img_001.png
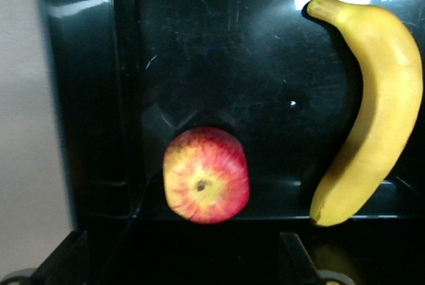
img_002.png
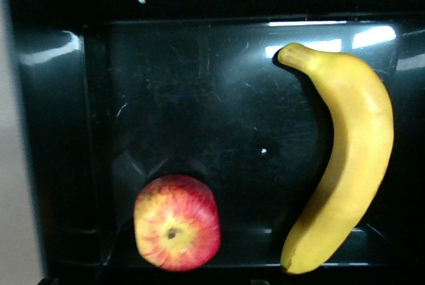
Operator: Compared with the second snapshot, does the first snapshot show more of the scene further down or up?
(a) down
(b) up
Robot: (a) down
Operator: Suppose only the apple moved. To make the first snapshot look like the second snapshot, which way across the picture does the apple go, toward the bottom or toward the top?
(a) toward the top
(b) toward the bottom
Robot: (b) toward the bottom
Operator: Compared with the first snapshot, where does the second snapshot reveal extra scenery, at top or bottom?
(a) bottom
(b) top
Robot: (b) top
